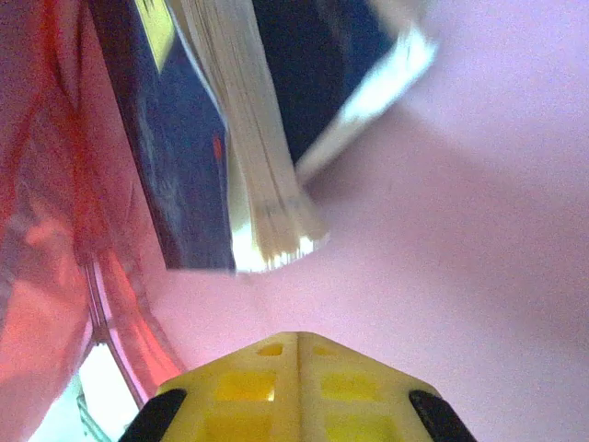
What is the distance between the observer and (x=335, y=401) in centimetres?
6.1

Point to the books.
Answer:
(198, 138)

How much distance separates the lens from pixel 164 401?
0.061m

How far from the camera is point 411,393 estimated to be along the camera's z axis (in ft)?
0.207

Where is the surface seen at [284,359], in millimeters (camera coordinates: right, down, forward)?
(-1, 30, 76)

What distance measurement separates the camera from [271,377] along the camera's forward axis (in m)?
0.071

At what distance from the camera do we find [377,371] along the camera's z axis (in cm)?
7.1

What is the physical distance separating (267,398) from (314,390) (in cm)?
1.3

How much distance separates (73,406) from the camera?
2.259 feet

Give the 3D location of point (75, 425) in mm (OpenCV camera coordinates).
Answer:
(-417, 398, 688)

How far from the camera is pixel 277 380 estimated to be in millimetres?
69

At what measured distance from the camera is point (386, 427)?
0.059m
